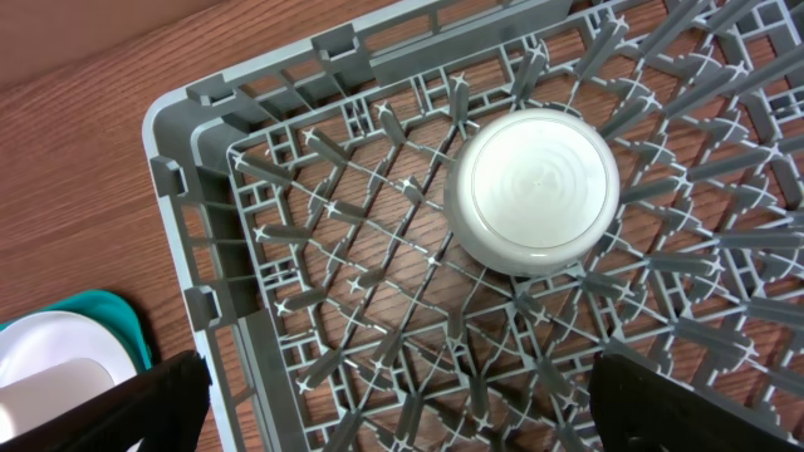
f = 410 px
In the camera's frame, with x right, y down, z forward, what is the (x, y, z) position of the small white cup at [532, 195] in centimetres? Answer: [8.2, -1.8, 25.2]
